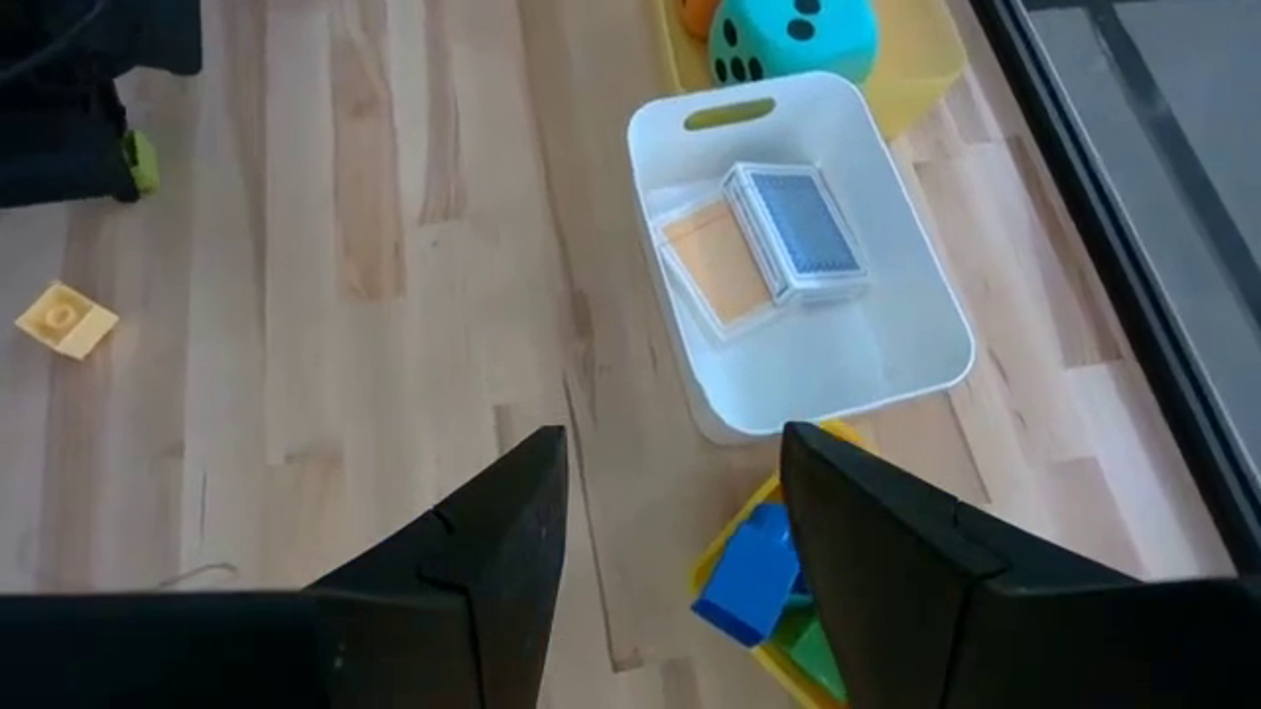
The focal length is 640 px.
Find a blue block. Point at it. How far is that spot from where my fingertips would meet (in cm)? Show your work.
Where the fingertips would meet: pixel (688, 460), depth: about 10.9 cm
Blue block: pixel (741, 601), depth: about 26.5 cm
Forward = object depth - fingertip depth = 26.5 - 10.9 = 15.6 cm
Right of the fingertips: about 3.7 cm
Down from the fingertips: about 8.5 cm
Distance = sqrt(forward^2 + right^2 + down^2) = sqrt(15.6^2 + 3.7^2 + 8.5^2) = 18.1 cm
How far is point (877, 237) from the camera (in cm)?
37.5
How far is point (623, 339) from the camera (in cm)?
39.6
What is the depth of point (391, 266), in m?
0.407
